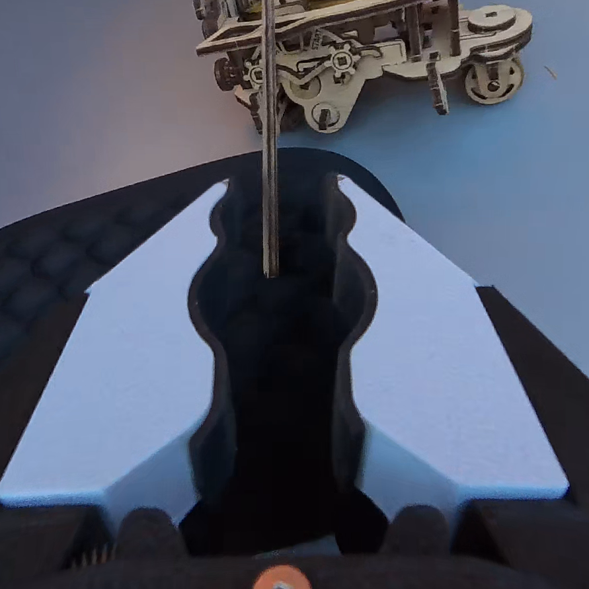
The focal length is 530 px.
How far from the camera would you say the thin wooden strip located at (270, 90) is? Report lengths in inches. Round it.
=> Around 6 inches
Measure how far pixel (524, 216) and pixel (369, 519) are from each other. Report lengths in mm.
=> Around 103 millimeters
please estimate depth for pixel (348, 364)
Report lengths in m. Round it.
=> Around 0.08 meters
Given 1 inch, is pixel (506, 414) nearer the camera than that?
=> No
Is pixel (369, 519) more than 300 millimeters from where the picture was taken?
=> No
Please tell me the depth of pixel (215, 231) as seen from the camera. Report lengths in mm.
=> Around 110 millimeters
